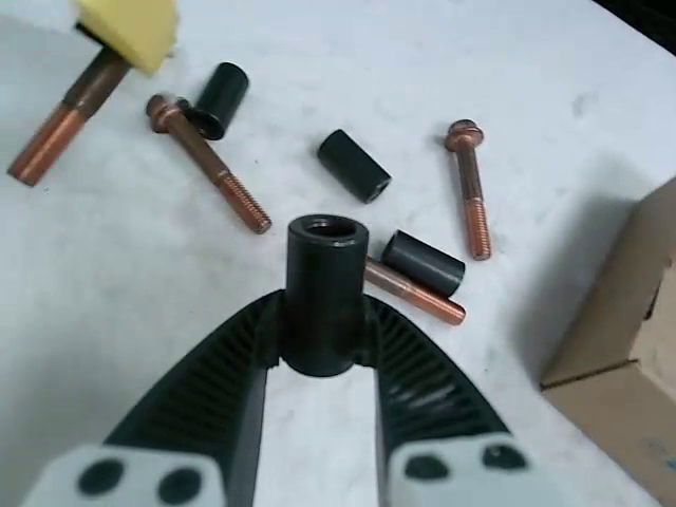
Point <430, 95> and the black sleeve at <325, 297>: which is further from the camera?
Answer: Point <430, 95>
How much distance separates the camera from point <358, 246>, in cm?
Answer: 11.4cm
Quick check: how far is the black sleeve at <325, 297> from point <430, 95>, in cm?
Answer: 20.1cm
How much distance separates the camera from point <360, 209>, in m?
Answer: 0.221m
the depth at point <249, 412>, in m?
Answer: 0.094m
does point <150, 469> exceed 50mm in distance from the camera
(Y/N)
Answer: Y
